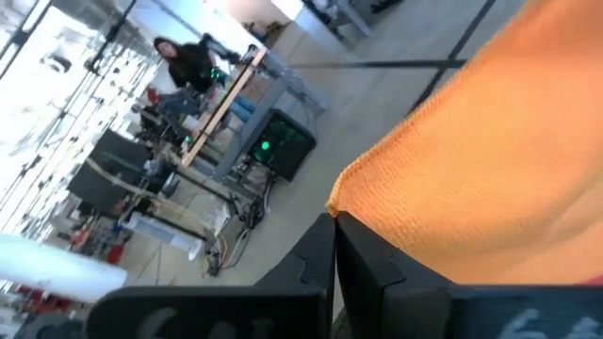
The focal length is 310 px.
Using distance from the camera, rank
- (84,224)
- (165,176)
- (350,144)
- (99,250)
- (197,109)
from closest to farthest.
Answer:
(350,144), (165,176), (197,109), (84,224), (99,250)

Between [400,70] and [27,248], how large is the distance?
4.766 metres

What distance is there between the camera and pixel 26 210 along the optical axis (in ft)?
12.352

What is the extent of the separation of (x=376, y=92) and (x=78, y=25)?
3.269 m

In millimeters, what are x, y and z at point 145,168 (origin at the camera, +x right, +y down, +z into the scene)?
(-1329, -37, 2540)

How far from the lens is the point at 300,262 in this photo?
68mm

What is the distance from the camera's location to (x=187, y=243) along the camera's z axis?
333.0 cm

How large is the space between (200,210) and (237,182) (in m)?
0.667

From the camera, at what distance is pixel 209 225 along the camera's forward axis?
10.631 ft

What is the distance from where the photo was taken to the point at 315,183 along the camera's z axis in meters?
2.430

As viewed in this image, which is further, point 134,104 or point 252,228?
point 134,104

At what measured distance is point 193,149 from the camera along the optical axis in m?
2.589

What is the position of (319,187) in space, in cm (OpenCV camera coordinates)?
(11.9, 11.7, 233.8)

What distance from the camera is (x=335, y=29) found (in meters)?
3.721

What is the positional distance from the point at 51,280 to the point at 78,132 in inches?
78.65

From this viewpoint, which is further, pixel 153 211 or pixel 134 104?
pixel 134 104

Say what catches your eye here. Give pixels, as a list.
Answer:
- orange towel (350, 203)

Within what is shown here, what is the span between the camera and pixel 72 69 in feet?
11.273
